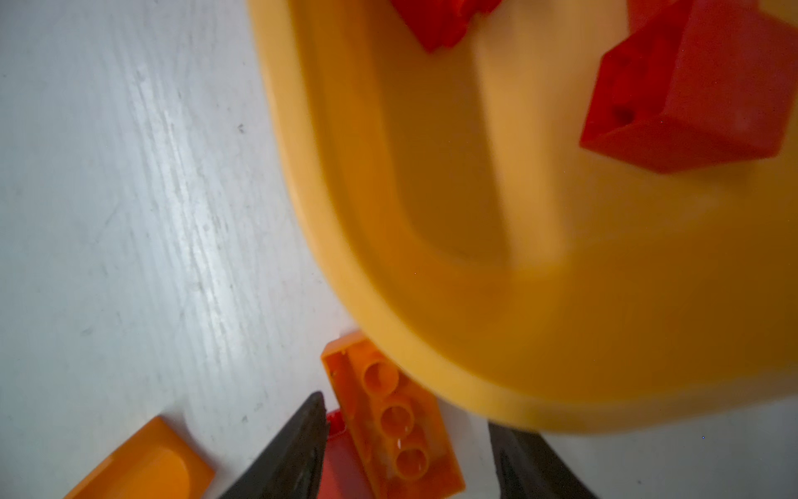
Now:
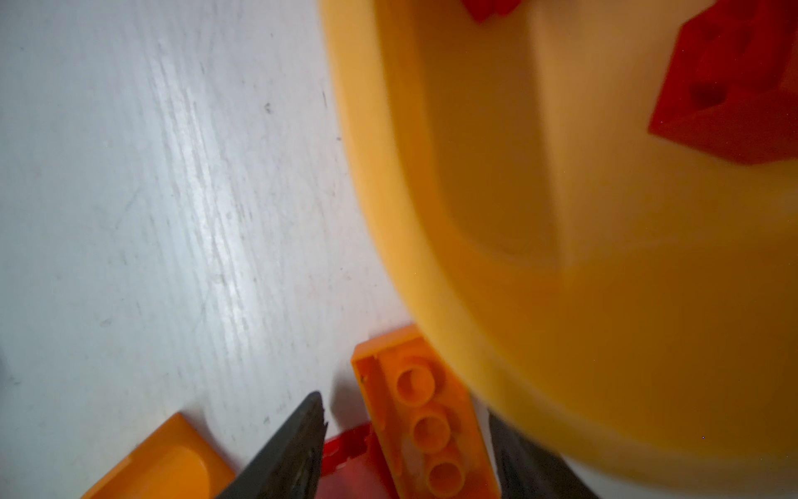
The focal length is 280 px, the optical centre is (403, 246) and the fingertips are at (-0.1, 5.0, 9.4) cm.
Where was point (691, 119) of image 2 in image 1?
[611, 136]
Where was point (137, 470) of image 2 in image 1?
[118, 470]
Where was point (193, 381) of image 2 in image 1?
[173, 384]
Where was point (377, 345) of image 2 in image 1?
[345, 342]
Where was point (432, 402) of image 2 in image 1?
[397, 392]
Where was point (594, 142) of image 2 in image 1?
[535, 155]
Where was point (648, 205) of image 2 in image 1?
[583, 209]
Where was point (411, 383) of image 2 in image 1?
[378, 376]
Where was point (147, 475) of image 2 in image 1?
[128, 475]
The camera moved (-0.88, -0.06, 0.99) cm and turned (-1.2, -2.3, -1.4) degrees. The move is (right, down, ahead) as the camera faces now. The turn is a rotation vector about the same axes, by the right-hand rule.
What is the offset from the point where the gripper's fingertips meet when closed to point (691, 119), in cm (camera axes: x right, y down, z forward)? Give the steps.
In image 1: (611, 136)
Lens distortion: small
Without the rotation = (611, 136) rotated by (1.2, 2.3, 1.4) degrees = (634, 131)
Shift in x = 634 - 691 = -57 px
Pixels from centre = 634 - 403 = 231 px
Depth = (focal length * move right - pixels from centre * move ahead) / shift = (280 * (-0.88) - 231 * 0.99) / (-57) = (-246.4 - 228.69) / (-57) = -475.09 / (-57) = 8.3 cm
Right of the camera ~ 8.6 cm
Down from the camera ~ -3.6 cm
Offset = (right, down, depth) - fingertips = (8.6, -3.6, 8.3) - (-0.1, 5.0, 9.4) = (8.7, -8.6, -1.1) cm
Is that point where the fingertips would close? no
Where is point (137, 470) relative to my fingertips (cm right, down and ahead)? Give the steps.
In image 1: (118, 470)
Lens distortion: small
Without the rotation = (118, 470) rotated by (1.2, 2.3, 1.4) degrees = (139, 446)
Shift in y = 446 - 470 = -24 px
Pixels from centre = 446 - 246 = 200 px
Depth = (focal length * move down - pixels from centre * move ahead) / shift = (280 * (-0.06) - 200 * 0.99) / (-24) = (-16.8 - 198) / (-24) = -214.8 / (-24) = 9.0 cm
Right of the camera ~ -8.6 cm
Down from the camera ~ 6.7 cm
Offset = (right, down, depth) - fingertips = (-8.6, 6.7, 9.0) - (-0.1, 5.0, 9.4) = (-8.5, 1.7, -0.4) cm
Is that point where the fingertips would close? no
